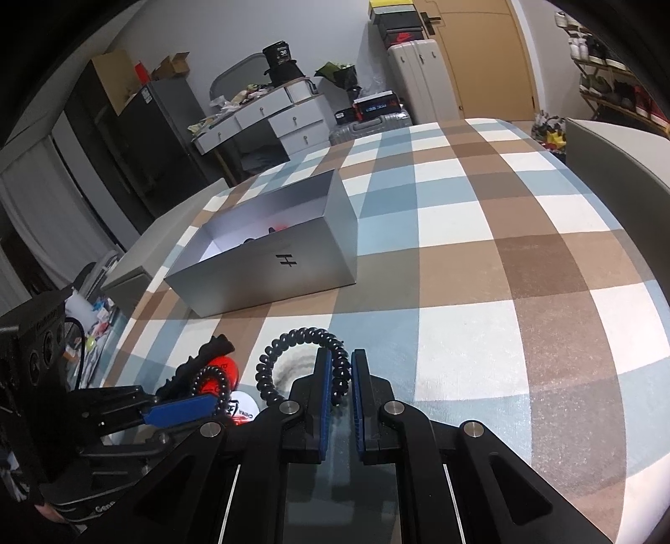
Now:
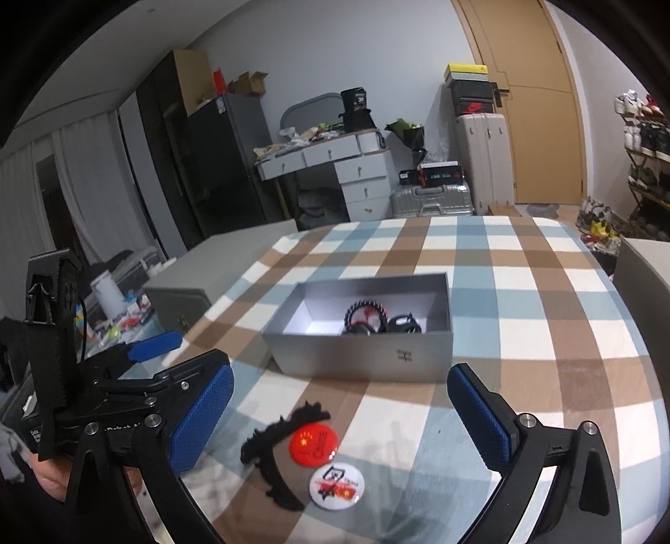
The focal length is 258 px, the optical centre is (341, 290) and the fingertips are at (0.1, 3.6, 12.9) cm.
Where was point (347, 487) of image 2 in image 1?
[242, 421]
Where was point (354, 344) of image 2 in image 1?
[237, 259]
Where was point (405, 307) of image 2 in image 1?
[302, 216]
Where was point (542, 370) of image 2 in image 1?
[476, 252]
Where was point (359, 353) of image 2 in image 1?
[249, 270]
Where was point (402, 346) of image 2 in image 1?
[279, 249]
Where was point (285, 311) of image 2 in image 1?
[191, 252]
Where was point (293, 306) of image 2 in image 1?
[202, 248]
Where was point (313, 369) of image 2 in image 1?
[219, 303]
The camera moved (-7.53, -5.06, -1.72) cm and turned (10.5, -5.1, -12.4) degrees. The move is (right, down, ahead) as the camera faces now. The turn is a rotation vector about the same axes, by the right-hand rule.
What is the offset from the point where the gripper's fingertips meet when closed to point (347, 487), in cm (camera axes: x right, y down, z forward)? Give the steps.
Match in image 1: (242, 421)
Lens distortion: too large to triangulate
Depth by eye ≈ 15.1 cm
Right of the camera ≈ 0.4 cm
Down from the camera ≈ 14.7 cm
From the fingertips = (right, down, depth) - fingertips = (0.4, 14.7, 15.1) - (0.1, 3.6, 12.9) = (0.3, 11.1, 2.2) cm
Would the fingertips close on that exact spot? no
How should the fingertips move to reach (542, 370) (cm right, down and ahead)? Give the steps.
Match in image 1: (476, 252)
Lens distortion: too large to triangulate
Depth by eye ≈ 18.5 cm
Right of the camera ≈ 19.5 cm
Down from the camera ≈ 7.7 cm
From the fingertips = (right, down, depth) - fingertips = (19.5, 7.7, 18.5) - (0.1, 3.6, 12.9) = (19.4, 4.1, 5.6) cm
Would the fingertips close on that exact spot? no
